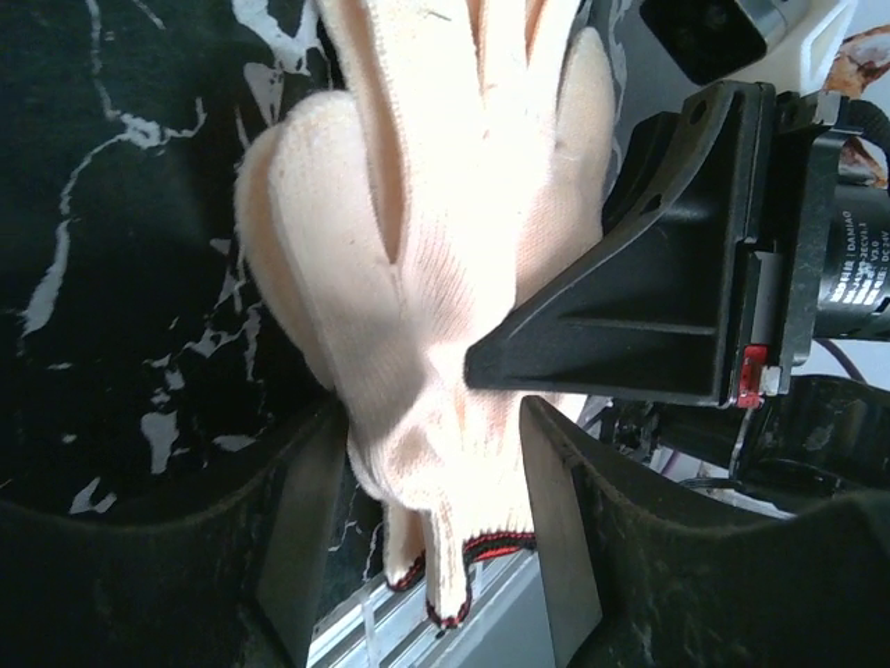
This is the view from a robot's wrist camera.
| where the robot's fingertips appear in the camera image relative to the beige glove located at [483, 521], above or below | above |
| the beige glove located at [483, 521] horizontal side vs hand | right |
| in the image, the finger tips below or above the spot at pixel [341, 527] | above |
